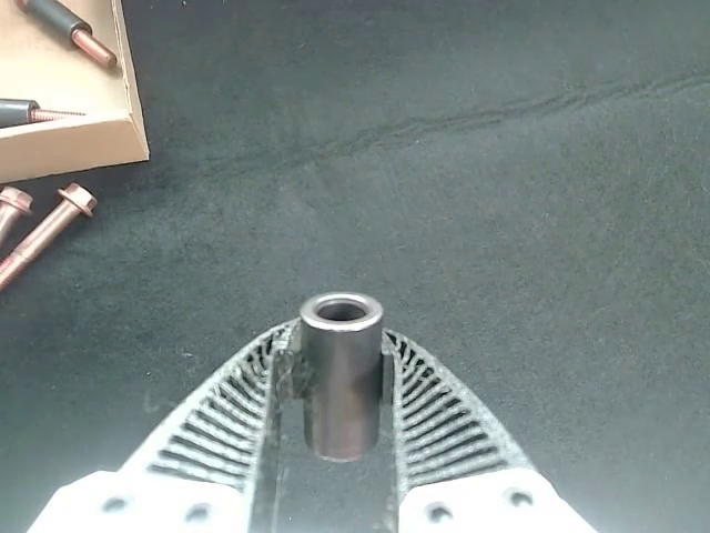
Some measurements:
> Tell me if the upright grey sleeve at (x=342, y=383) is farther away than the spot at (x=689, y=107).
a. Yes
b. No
b
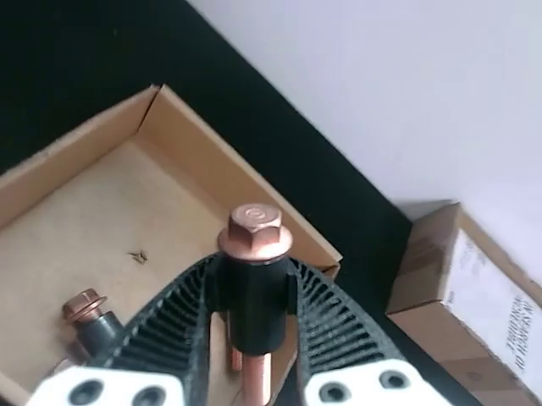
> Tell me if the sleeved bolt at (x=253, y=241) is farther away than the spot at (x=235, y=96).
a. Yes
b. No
b
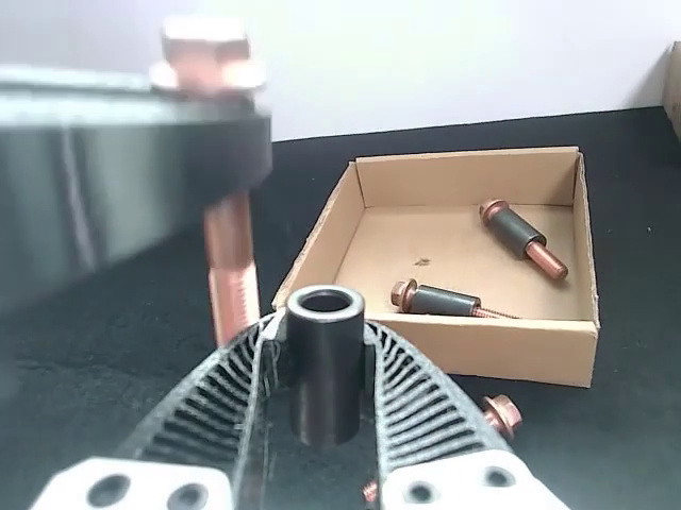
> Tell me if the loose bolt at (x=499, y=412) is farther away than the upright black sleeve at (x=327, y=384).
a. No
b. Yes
b
